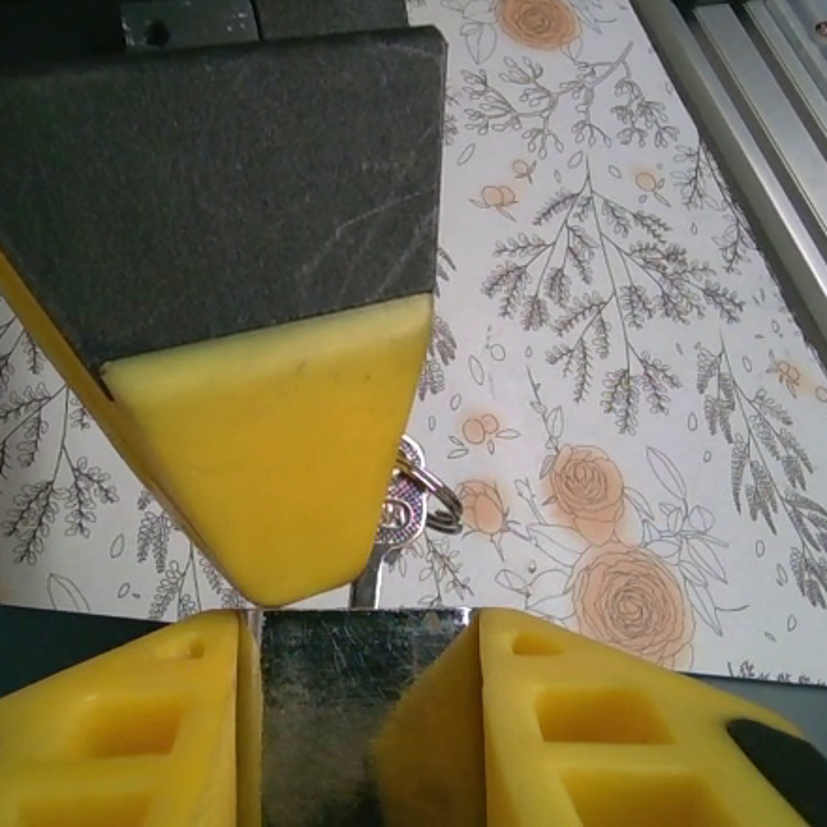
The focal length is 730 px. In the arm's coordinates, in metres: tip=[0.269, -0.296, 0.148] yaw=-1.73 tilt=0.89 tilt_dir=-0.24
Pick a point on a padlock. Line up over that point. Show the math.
Padlock: pixel (356, 743)
Where the gripper would land: (356, 644)
Gap right in the picture ≈ -0.001 m
Gap up in the picture ≈ -0.011 m
Picture right, in the arm's axes = (cos(yaw), sin(yaw)) = (cos(-1.73), sin(-1.73)) = (-0.159, -0.987)
Picture up, in the arm's axes = (-sin(yaw), cos(yaw)) = (0.987, -0.159)
Move = gap right * picture right + gap up * picture up = -0.001 * (-0.159, -0.987) + (-0.011) * (0.987, -0.159) = (-0.011, 0.003) m
Target = tip + move = (0.269, -0.296) + (-0.011, 0.003) = (0.258, -0.293) m
Length of the move = sqrt((-0.011)^2 + 0.003^2) = 0.011 m
Lined up to begin with (within 0.02 m)? 0.011 < 0.02, so yes
